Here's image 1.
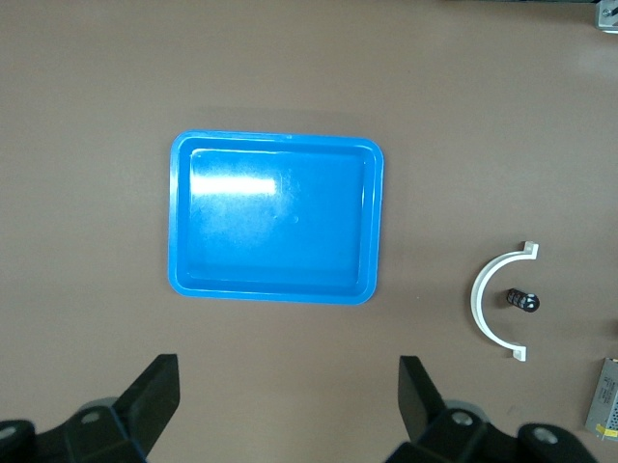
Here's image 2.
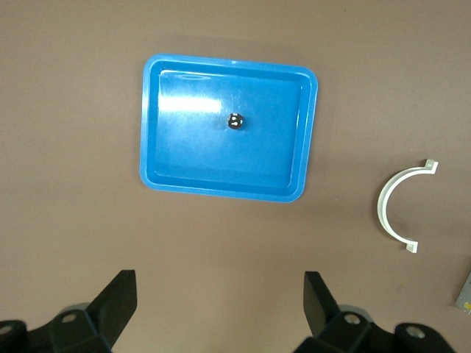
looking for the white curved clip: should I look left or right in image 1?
right
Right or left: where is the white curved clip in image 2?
right
